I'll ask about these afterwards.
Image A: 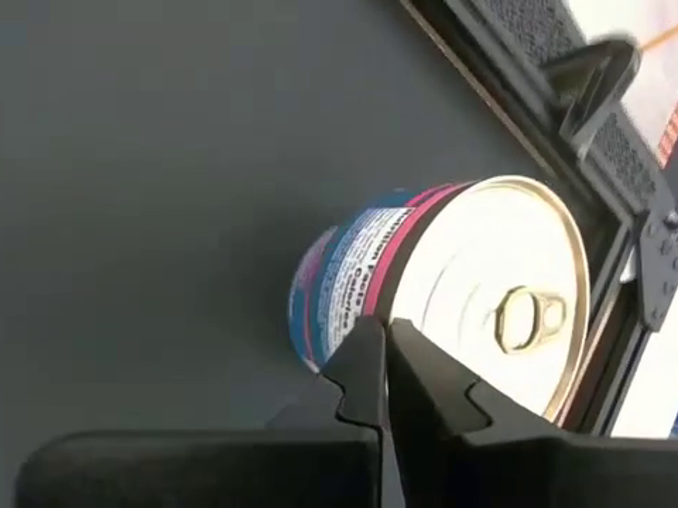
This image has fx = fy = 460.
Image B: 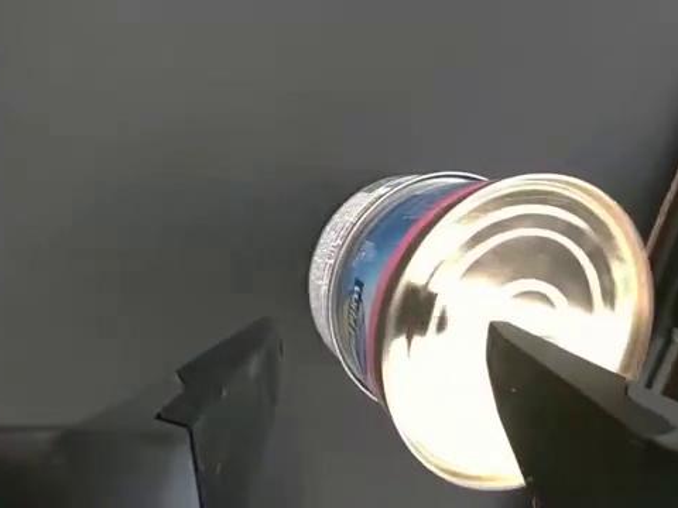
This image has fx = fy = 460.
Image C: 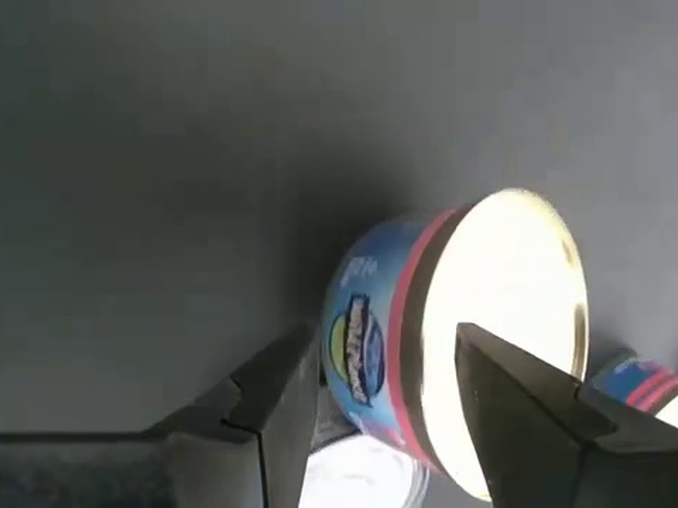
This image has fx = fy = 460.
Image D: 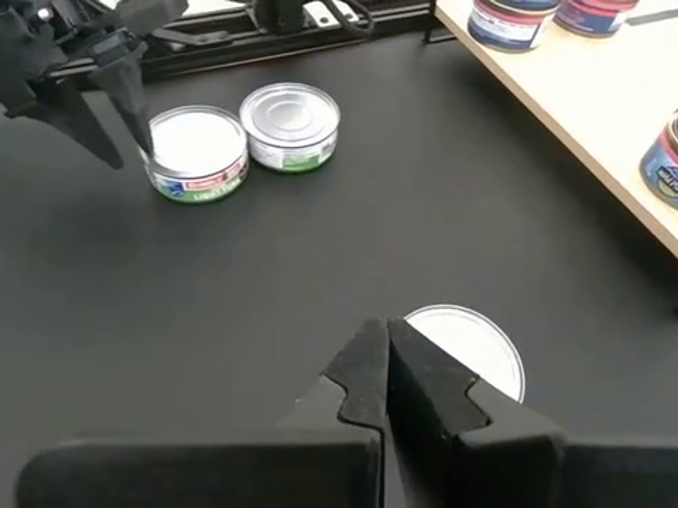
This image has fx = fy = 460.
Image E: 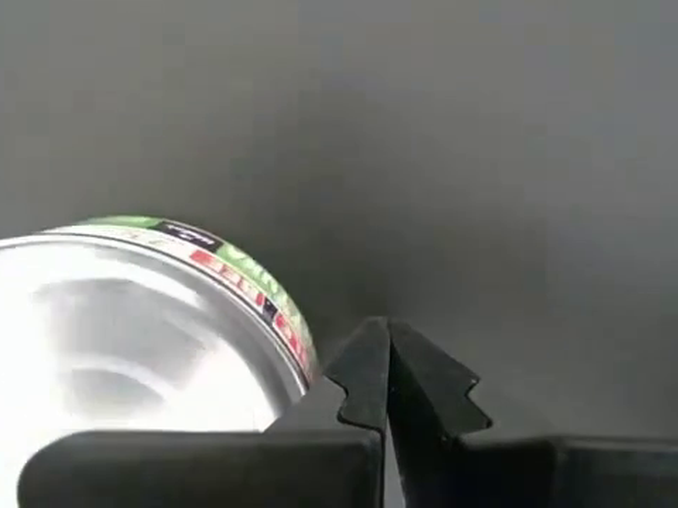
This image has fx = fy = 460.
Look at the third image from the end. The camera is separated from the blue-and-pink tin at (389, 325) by 0.12 m.
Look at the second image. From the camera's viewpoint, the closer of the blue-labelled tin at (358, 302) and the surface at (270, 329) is the surface at (270, 329).
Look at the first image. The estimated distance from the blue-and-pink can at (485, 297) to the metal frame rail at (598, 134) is 0.19 m.
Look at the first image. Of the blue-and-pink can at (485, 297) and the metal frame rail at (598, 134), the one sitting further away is the metal frame rail.
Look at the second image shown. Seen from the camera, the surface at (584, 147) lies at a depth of 0.21 m.
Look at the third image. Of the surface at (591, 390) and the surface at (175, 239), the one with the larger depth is the surface at (175, 239).
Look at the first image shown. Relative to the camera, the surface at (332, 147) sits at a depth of 0.21 m.
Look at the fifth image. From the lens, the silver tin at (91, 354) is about 0.08 m away.
